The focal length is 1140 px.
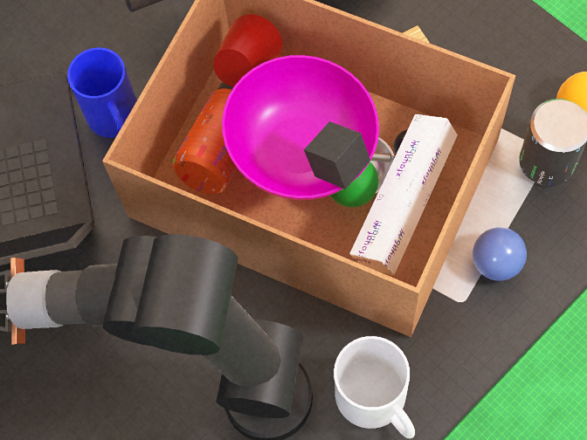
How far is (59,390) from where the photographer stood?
1410 mm

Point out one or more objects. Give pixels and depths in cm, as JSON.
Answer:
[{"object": "bowl", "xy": [291, 120], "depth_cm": 143.7}, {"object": "mug", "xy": [98, 80], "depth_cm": 153.3}, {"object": "ball", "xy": [499, 253], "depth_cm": 138.2}, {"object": "cup", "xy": [246, 48], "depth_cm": 140.8}]

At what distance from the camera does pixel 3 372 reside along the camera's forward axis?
4.667 feet

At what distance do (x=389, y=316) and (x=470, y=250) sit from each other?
154mm

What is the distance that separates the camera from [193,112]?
154.5 centimetres

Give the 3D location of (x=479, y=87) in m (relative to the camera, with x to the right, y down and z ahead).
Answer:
(0.231, -0.164, 1.406)

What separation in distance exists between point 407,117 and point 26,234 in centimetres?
52.5

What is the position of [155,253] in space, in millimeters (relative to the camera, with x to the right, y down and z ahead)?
(-127, 31, 1046)

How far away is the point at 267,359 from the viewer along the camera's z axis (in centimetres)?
119.2

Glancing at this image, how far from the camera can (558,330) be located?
237.6 cm

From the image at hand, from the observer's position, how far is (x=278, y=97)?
1.434 m

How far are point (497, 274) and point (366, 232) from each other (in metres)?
0.174

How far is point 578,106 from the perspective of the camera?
4.599 ft

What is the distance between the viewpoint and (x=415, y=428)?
137.2 centimetres

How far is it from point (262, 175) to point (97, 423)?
0.364m
